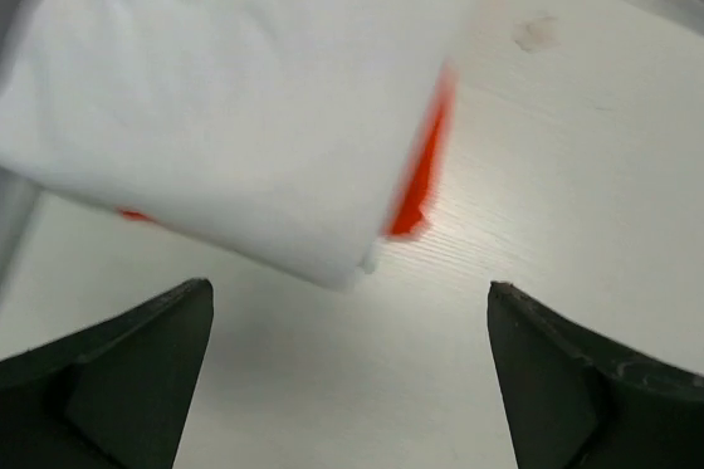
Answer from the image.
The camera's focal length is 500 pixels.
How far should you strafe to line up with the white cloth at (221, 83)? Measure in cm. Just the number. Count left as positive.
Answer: +7.8
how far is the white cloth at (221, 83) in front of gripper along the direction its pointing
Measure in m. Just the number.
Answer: 0.165
